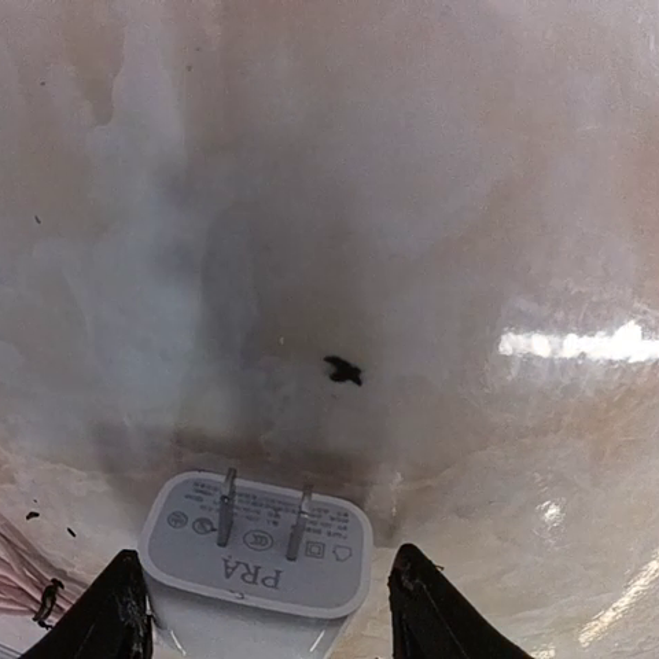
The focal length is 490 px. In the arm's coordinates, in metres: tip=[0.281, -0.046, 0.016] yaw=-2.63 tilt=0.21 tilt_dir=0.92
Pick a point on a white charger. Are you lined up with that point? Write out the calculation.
White charger: pixel (257, 566)
Spot straight below the gripper: (267, 570)
Gap right in the image ~ -0.001 m
Gap up in the image ~ 0.017 m
Image right, in the arm's axes = (cos(yaw), sin(yaw)) = (cos(-2.63), sin(-2.63)) = (-0.872, -0.490)
Image up, in the arm's axes = (-sin(yaw), cos(yaw)) = (0.490, -0.872)
Move = gap right * image right + gap up * image up = -0.001 * (-0.872, -0.490) + 0.017 * (0.490, -0.872) = (0.009, -0.014) m
Target = tip + move = (0.281, -0.046) + (0.009, -0.014) = (0.290, -0.060) m
Distance to move = sqrt(0.009**2 + (-0.014)**2) = 0.017 m
Lined up (within 0.02 m)? 0.017 < 0.02, so yes
